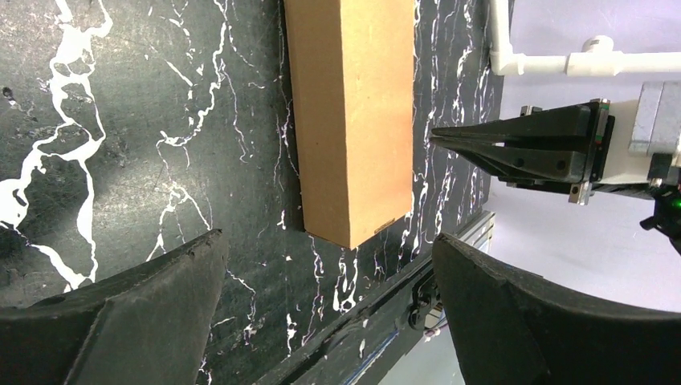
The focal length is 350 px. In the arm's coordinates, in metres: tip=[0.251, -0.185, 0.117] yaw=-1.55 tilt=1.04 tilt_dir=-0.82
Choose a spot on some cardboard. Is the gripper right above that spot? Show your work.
Cardboard: pixel (351, 35)
Where the gripper would land: (196, 197)
Gap right in the image ≈ 0.079 m
Gap up in the image ≈ 0.096 m
Image right, in the arm's axes = (cos(yaw), sin(yaw)) = (cos(-1.55), sin(-1.55)) = (0.021, -1.000)
Image up, in the arm's axes = (-sin(yaw), cos(yaw)) = (1.000, 0.021)
Move = gap right × image right + gap up × image up = 0.079 × (0.021, -1.000) + 0.096 × (1.000, 0.021) = (0.098, -0.077) m
New position = tip + move = (0.251, -0.185) + (0.098, -0.077) = (0.349, -0.262) m
Distance to move = √(0.098² + (-0.077)²) = 0.125 m
Lined up (within 0.02 m)? 0.125 ≥ 0.02, so no
